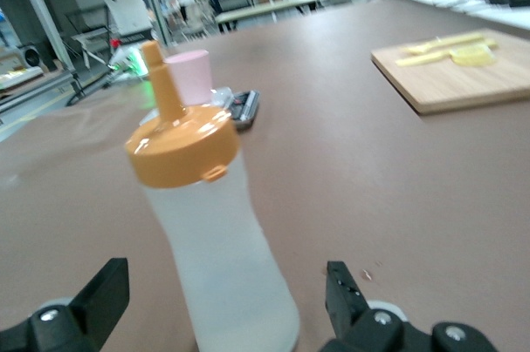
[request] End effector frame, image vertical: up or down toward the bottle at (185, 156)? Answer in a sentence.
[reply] Move up in the image.
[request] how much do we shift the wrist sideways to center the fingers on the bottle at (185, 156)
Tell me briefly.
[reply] Probably 0.017 metres left.
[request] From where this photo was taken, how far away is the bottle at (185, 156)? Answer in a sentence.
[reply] The bottle at (185, 156) sits about 0.139 metres away.
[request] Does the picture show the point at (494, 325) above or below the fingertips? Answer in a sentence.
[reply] In the picture, the point at (494, 325) is below the fingertips.
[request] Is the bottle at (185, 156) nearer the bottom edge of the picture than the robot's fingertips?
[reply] No.
